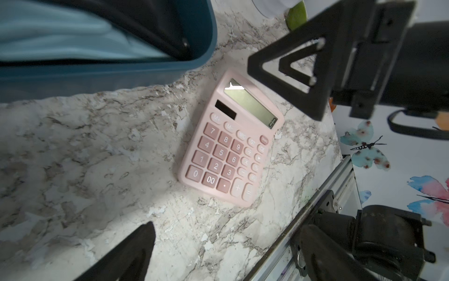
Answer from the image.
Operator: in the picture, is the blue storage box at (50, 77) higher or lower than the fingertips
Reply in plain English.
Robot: The blue storage box at (50, 77) is higher in the picture.
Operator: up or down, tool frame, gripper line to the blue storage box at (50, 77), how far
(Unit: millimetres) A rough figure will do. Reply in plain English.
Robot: In the end effector's frame, the blue storage box's up/down displacement from the approach line is 79 mm up.
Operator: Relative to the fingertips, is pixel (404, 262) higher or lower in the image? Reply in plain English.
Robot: In the image, pixel (404, 262) appears lower than the fingertips.
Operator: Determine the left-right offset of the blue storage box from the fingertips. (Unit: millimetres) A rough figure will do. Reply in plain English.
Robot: The arm's lateral step to align the jaws with the blue storage box is 94 mm left.
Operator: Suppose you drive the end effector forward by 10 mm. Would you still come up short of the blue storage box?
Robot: yes
